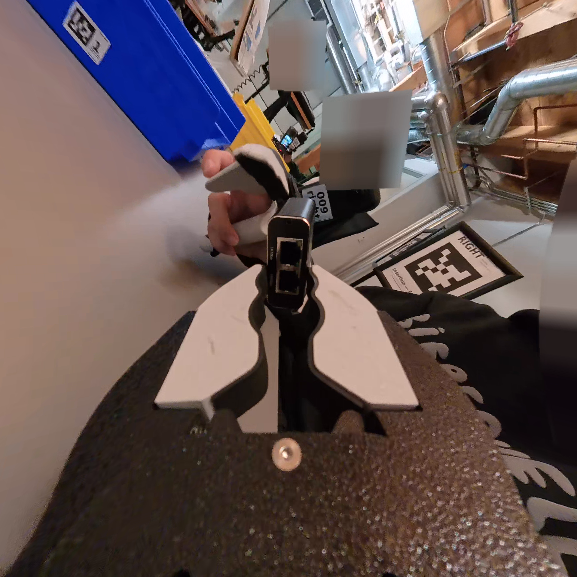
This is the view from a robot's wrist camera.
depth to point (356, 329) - 8.5 cm
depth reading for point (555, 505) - 20.6 cm
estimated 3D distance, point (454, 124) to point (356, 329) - 428.9 cm
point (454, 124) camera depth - 313.5 cm
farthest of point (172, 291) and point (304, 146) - point (304, 146)
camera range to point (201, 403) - 6.2 cm
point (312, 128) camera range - 257.9 cm
